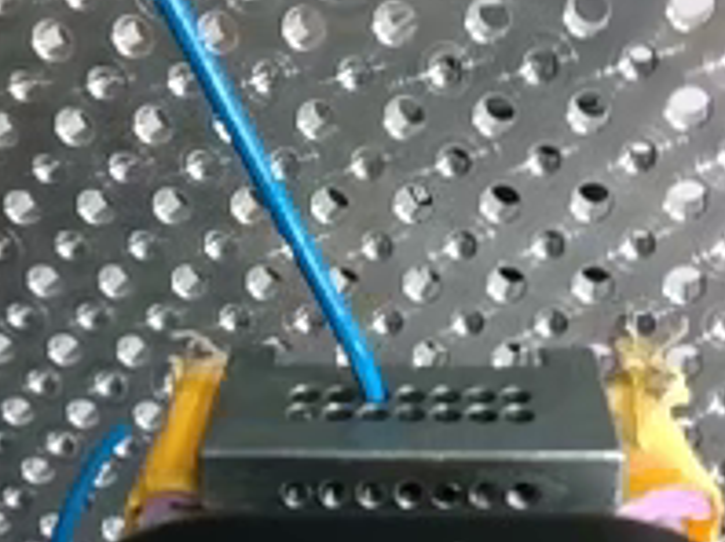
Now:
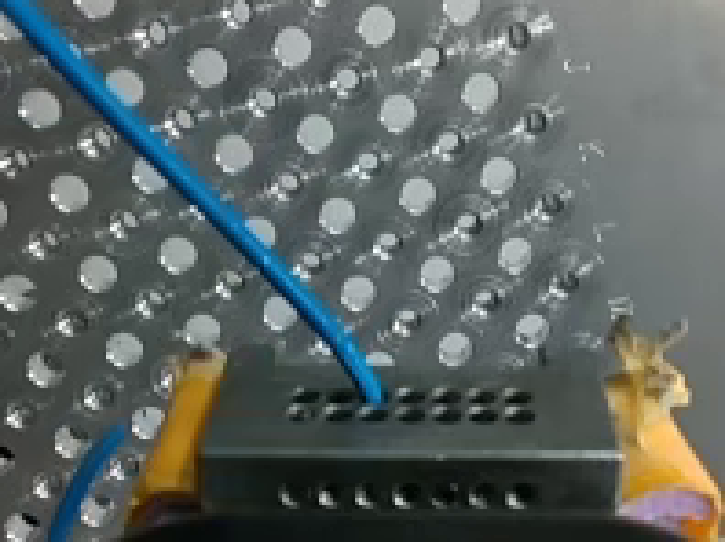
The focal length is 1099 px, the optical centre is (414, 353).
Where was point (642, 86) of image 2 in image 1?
out of view
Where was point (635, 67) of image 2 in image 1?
out of view
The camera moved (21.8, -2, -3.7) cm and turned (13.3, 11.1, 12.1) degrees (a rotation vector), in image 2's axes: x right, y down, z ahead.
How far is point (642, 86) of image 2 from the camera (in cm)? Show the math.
In image 1: out of view, so can't triangulate
Depth: about 28.7 cm
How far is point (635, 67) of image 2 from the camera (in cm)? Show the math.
In image 1: out of view, so can't triangulate
Depth: about 28.5 cm
